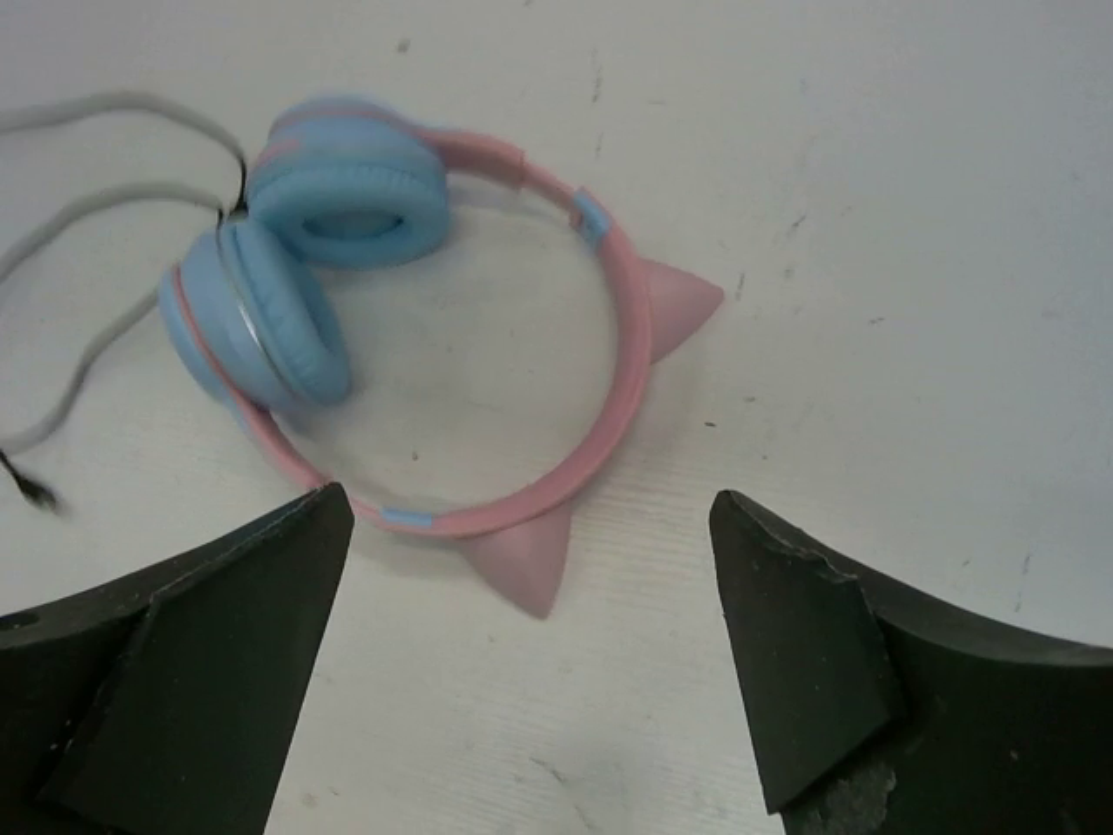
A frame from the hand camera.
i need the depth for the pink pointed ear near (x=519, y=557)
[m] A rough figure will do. 0.29 metres.
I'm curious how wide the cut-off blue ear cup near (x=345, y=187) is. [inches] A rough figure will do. 3 inches.
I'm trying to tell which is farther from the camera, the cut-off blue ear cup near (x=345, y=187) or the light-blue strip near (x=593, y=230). The light-blue strip.
